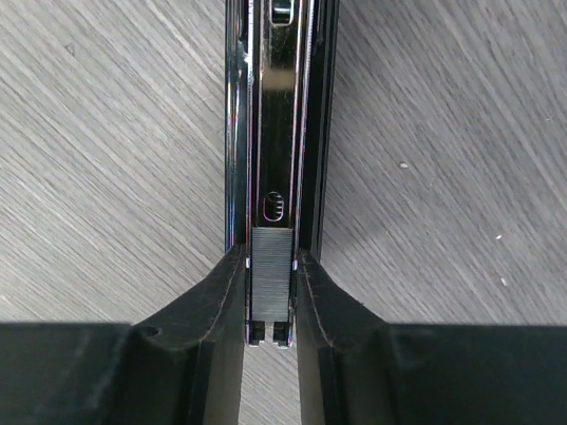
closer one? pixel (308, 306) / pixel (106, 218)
pixel (308, 306)

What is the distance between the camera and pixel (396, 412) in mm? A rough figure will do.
30 mm

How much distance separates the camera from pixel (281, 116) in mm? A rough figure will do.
116 mm

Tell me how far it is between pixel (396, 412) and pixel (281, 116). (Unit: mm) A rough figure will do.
96 mm

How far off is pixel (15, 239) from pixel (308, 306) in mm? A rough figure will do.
132 mm

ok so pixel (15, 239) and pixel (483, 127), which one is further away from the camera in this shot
pixel (15, 239)

